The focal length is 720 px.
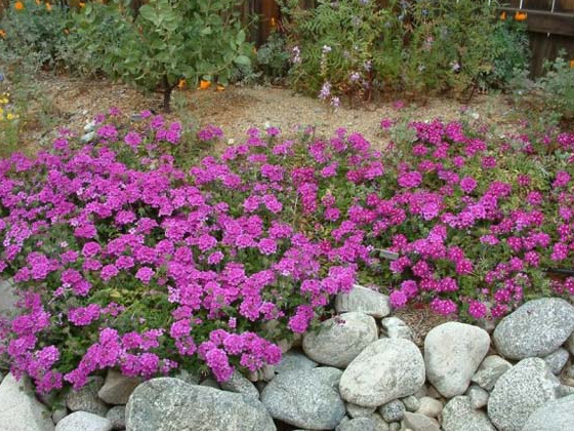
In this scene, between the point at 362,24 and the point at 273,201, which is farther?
the point at 362,24

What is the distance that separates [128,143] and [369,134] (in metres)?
1.54

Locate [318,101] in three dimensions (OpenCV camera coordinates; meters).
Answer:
(0.23, -0.83, 5.26)

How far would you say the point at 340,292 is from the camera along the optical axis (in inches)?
143

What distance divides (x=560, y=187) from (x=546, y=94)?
1.25 meters

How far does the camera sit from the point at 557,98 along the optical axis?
4.78 metres

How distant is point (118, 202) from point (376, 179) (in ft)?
4.84

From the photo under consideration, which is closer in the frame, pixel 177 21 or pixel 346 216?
pixel 346 216

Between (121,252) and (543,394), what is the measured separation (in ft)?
6.89

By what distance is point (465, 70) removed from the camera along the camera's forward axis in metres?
5.09

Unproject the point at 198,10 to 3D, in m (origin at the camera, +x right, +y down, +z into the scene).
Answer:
(-0.63, -1.45, 5.18)

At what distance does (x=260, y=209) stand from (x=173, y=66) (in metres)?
1.37

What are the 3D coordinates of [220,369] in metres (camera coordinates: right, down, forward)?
(-0.29, 0.67, 3.13)

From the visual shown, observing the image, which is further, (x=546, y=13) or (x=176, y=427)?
(x=546, y=13)

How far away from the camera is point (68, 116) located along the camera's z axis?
520 cm

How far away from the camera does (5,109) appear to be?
17.3ft

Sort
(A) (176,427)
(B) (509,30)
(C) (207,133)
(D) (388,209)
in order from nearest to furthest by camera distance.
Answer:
(A) (176,427), (D) (388,209), (C) (207,133), (B) (509,30)

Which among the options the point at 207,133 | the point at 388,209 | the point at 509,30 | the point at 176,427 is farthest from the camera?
the point at 509,30

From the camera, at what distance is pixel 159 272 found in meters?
3.52

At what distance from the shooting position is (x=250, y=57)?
5.59 metres

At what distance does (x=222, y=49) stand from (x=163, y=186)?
4.80ft

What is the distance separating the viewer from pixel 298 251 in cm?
361

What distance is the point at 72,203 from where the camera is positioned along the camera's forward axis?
397cm
